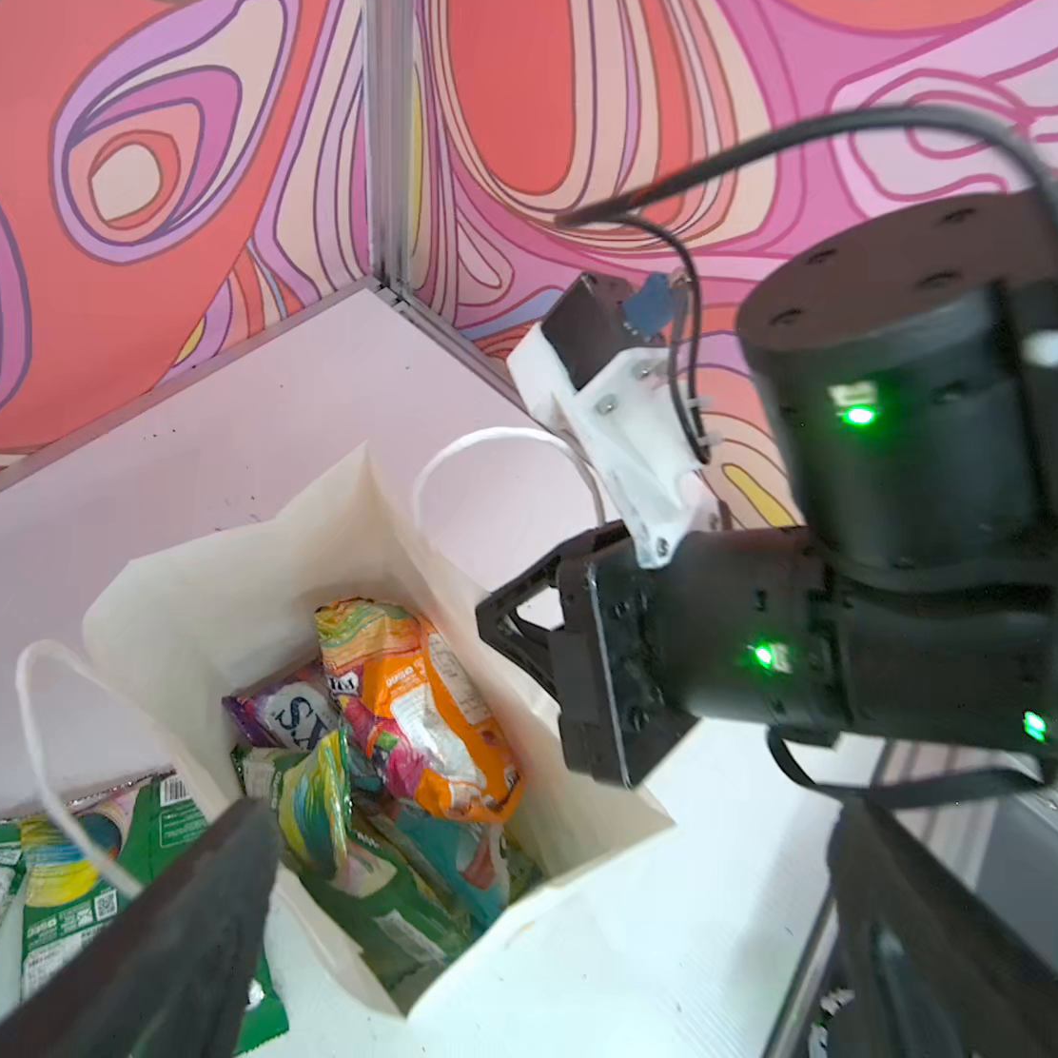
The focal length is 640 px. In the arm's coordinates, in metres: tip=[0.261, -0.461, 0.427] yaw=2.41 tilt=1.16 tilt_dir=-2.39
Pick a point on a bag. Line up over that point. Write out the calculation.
Bag: pixel (202, 619)
Spot straight below the gripper: (419, 975)
Error right in the picture ≈ -0.129 m
Error up in the picture ≈ 0.137 m
Picture right, in the arm's axes = (cos(yaw), sin(yaw)) = (cos(2.41), sin(2.41)) = (-0.744, 0.668)
Picture up, in the arm's axes = (-sin(yaw), cos(yaw)) = (-0.668, -0.744)
Move = error right · picture right + error up · picture up = -0.129 · (-0.744, 0.668) + 0.137 · (-0.668, -0.744) = (0.004, -0.188) m
Target = tip + move = (0.261, -0.461) + (0.004, -0.188) = (0.265, -0.649) m
Length of the move = √(0.004² + (-0.188)²) = 0.188 m
Lined up to begin with (within 0.02 m)? 0.188 ≥ 0.02, so no
